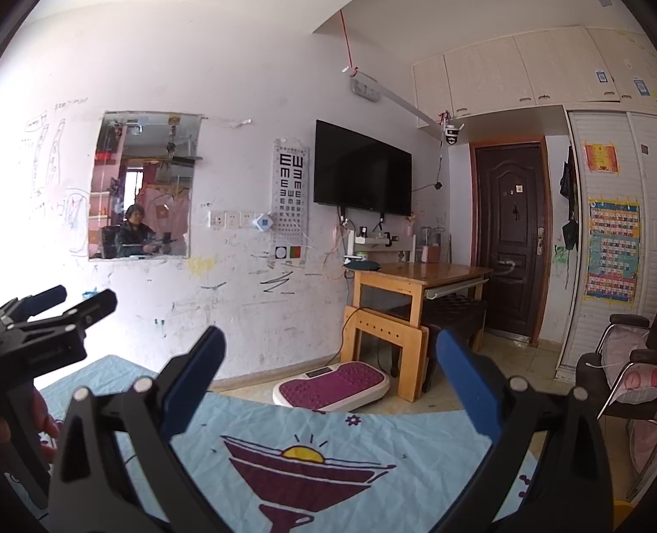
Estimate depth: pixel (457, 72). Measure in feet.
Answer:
5.5 ft
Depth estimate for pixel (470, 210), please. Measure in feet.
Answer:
7.9 ft
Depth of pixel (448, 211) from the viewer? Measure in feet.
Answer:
8.3 ft
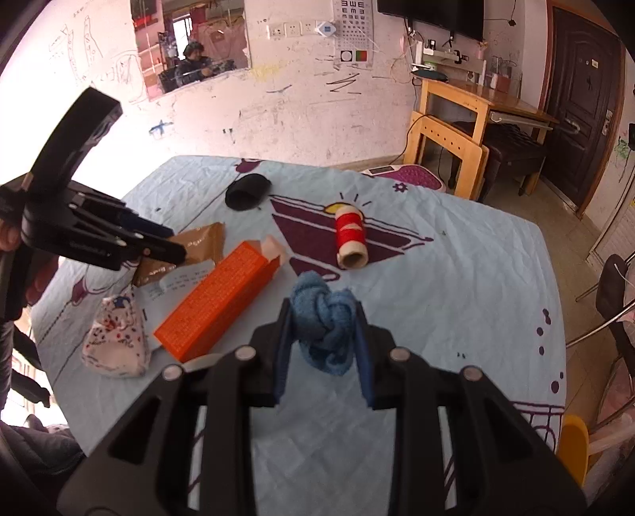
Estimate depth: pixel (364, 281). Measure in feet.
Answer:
0.6 ft
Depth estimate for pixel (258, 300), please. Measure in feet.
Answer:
0.6 ft
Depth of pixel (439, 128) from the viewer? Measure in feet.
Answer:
4.1 ft
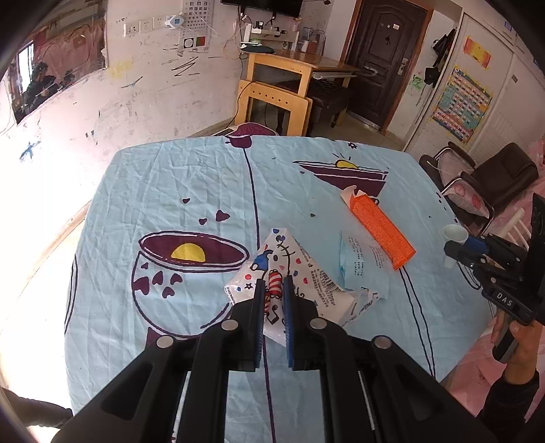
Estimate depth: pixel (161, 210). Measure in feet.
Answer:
0.7 ft
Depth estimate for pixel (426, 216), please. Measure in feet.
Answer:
0.9 ft
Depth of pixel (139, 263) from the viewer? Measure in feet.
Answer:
0.5 ft
